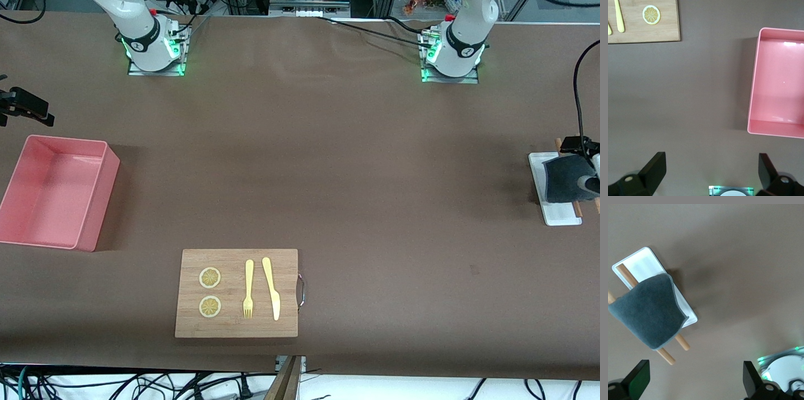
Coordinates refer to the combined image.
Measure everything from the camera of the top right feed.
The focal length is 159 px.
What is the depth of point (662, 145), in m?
0.656
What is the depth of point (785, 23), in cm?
51.8
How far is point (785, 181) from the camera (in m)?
0.102
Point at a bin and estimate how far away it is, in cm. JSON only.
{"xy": [795, 84], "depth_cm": 56.5}
